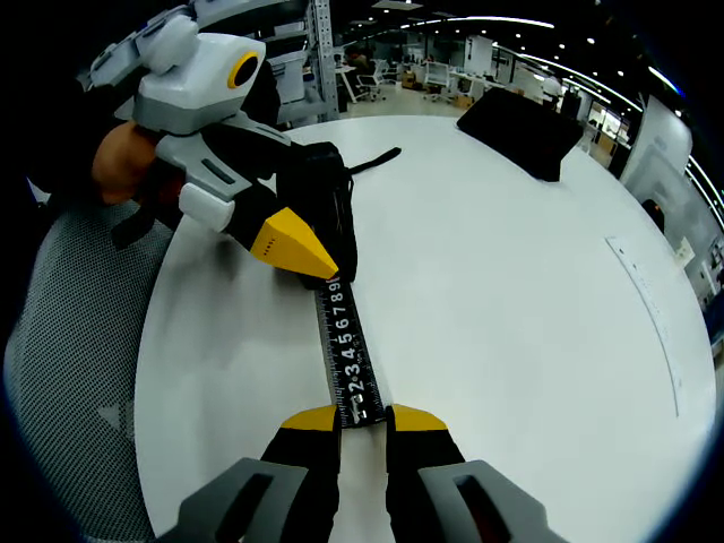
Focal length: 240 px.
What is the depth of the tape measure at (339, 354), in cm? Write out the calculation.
Physical span ≈ 2.3 cm
Edges: (324, 359), (366, 347)
Span in pixels = sqrt((366 - 324)^2 + (359 - 347)^2) = 44 px
Depth = focal length * physical span / span in pixels = 240 * 2.3 / 44 = 12.5 cm
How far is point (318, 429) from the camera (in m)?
0.079
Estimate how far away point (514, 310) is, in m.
0.155
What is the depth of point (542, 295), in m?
0.160
